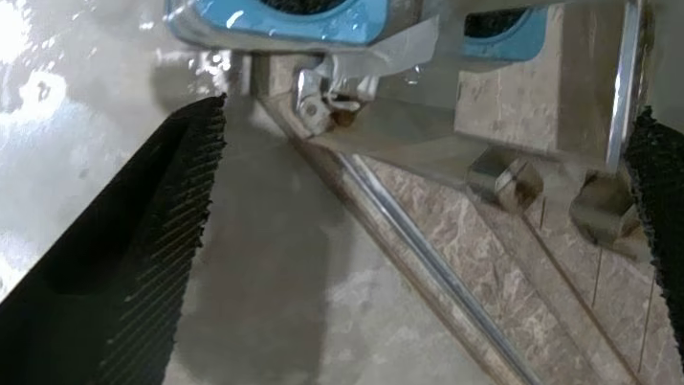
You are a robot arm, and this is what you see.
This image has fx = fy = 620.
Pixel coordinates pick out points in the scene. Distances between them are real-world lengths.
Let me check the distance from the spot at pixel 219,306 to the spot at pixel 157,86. 17.6 centimetres
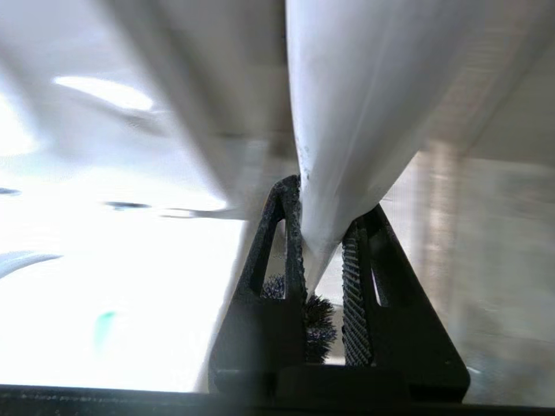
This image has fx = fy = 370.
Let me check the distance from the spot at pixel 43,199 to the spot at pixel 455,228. 67.3 centimetres
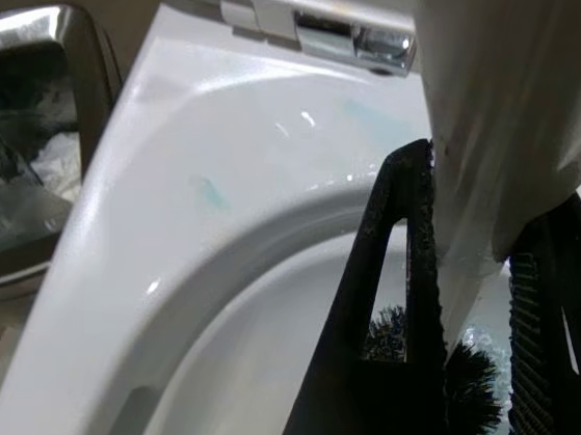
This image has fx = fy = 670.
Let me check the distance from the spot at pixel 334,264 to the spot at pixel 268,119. 9.5 centimetres
